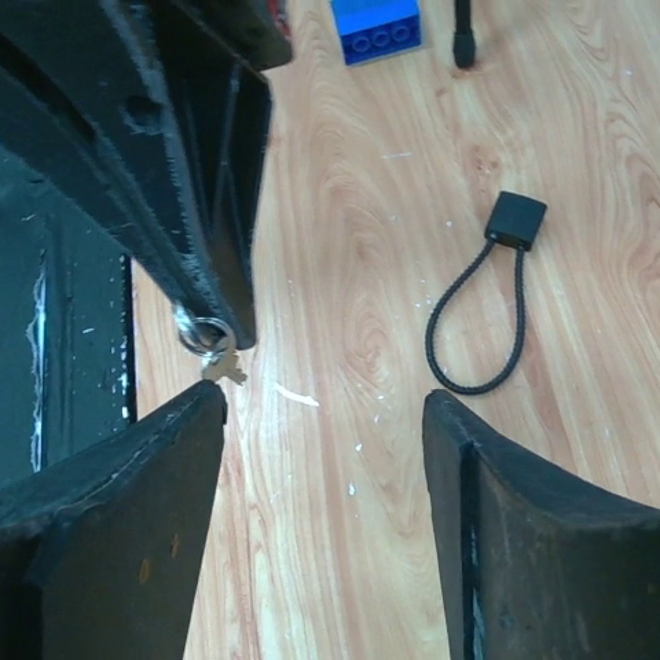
Prompt: Destination is the blue plastic brick near (373,30). Moving the key near (219,363) there: closer to the camera or farther from the camera? Answer in JSON.
Response: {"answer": "farther"}

Prompt: which direction does the key near (219,363) have to move sideways to be centered in the pic? Answer in JSON.
Response: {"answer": "right"}

Prompt: quick one: does the key near (219,363) move right or left to get to the blue plastic brick near (373,30)? Answer in JSON.
Response: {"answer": "right"}

